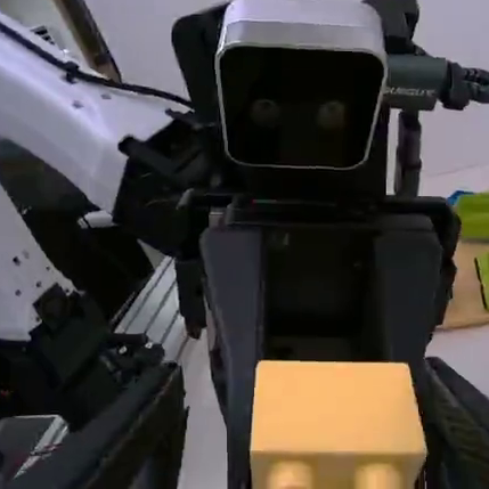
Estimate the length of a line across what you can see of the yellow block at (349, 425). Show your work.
Actual span ≈ 3.0 cm
Opposite edges: (252, 425), (421, 425)
Apparent span = 421 - 252 = 169 px
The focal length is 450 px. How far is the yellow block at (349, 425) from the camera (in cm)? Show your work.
Depth = focal length × actual span / apparent span = 450 × 3.0 / 169 = 8.0 cm
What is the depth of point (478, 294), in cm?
51.6
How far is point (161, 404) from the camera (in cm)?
8.3
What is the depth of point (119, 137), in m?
0.24
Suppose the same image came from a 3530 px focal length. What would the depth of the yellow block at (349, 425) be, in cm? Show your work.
Depth = focal length × actual span / apparent span = 3530 × 3.0 / 169 = 62.7 cm
